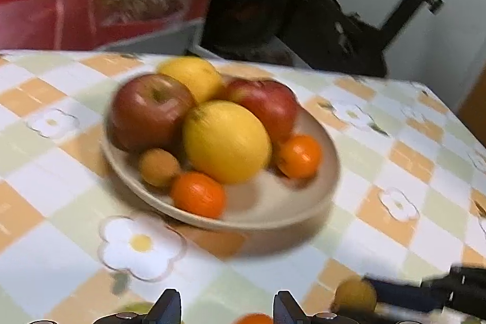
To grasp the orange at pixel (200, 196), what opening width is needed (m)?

Around 0.037 m across.

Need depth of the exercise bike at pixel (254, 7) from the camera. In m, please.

Roughly 1.216 m from the viewpoint.

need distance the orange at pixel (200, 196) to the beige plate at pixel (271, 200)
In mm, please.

Close to 72 mm.

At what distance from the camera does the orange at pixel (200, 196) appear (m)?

The orange at pixel (200, 196) sits about 0.245 m away.

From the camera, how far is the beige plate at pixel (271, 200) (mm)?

I'd estimate 295 mm.

